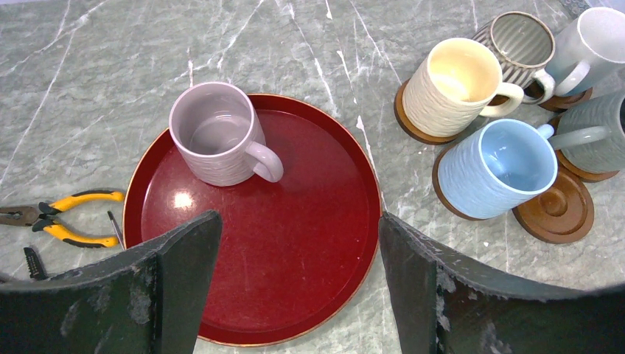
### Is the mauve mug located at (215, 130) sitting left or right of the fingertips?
Left.

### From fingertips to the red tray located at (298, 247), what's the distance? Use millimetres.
Roughly 246 millimeters.

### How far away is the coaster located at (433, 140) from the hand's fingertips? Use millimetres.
Roughly 340 millimeters.

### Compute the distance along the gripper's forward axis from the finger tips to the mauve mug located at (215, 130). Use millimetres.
Roughly 233 millimeters.

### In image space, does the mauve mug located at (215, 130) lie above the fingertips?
Yes.

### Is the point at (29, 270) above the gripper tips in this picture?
No.

